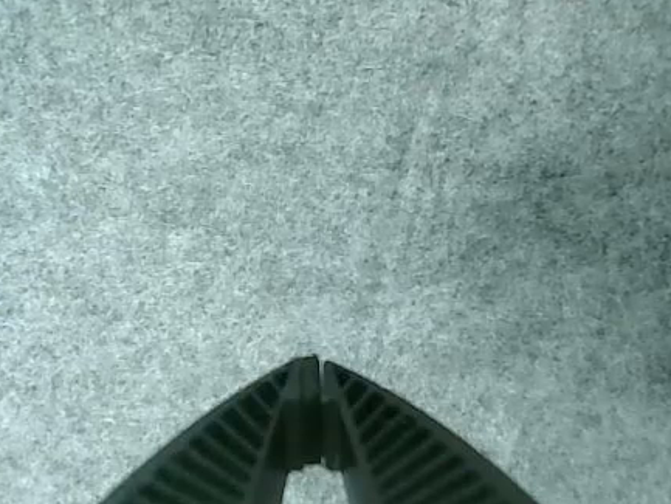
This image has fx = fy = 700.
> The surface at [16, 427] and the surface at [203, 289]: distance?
7.6 centimetres
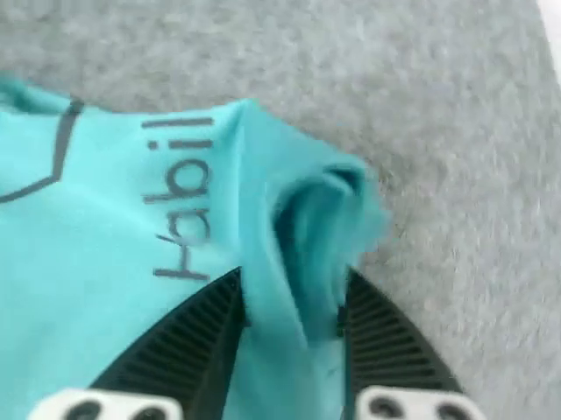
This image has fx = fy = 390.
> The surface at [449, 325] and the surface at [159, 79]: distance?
18.9 centimetres
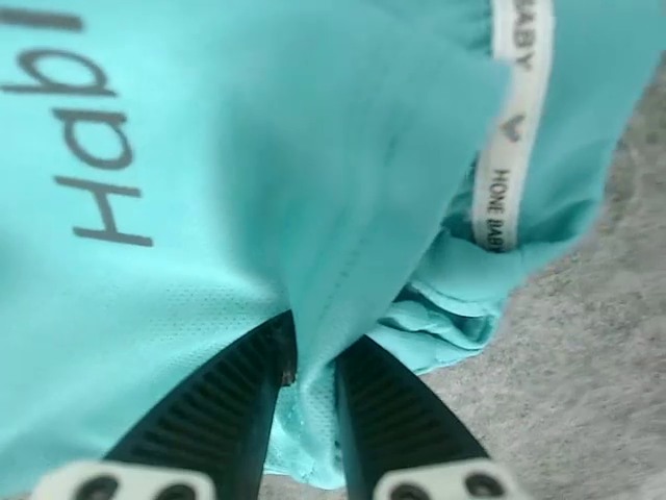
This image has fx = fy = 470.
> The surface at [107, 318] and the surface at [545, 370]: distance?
14.6 centimetres
